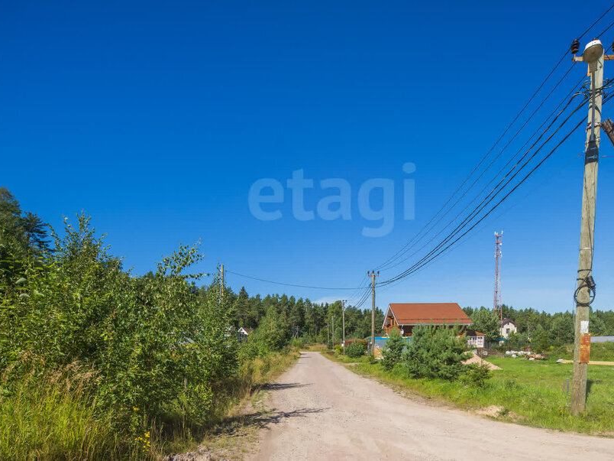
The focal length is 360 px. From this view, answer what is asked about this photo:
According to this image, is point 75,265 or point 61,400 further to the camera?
point 75,265

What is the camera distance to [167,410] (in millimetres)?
8666

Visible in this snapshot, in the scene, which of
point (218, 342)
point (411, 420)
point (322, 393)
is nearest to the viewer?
point (411, 420)

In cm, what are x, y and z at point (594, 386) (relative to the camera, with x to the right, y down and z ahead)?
(1073, 582, 1272)

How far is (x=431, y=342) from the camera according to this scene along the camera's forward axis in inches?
646

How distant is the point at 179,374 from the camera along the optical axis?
724 cm

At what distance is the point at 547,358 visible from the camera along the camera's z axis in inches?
1352

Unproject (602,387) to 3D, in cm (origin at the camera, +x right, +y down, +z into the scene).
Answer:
(1068, 570, 1232)

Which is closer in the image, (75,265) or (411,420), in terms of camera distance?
(75,265)

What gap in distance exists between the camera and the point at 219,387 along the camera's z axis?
45.8 feet

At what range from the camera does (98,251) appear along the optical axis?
7.55 m

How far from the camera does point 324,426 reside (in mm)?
9148

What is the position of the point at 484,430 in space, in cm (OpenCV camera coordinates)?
(426, 477, 835)

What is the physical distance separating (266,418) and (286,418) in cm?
55

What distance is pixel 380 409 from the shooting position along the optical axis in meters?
11.5

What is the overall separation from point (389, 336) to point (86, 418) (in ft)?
68.1

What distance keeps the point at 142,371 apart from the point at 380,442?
503 cm

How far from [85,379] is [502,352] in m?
50.9

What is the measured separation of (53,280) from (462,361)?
52.5 feet

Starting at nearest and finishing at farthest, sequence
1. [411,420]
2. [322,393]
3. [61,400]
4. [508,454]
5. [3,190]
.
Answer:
[61,400] → [508,454] → [411,420] → [322,393] → [3,190]

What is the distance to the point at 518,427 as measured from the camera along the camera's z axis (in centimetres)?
844

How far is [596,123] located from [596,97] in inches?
28.3

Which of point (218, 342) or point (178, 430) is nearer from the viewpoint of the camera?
point (178, 430)
